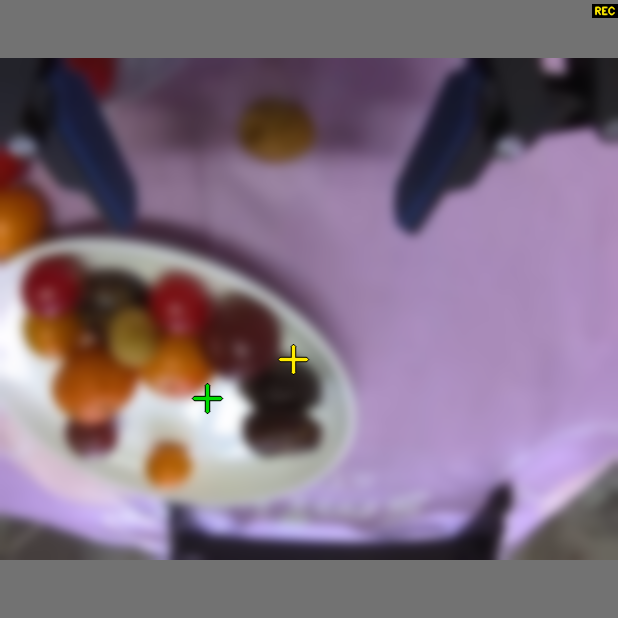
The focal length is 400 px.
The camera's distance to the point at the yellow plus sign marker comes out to 217 mm.
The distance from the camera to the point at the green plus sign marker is 257 mm.
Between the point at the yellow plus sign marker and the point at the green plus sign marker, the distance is 78 mm.
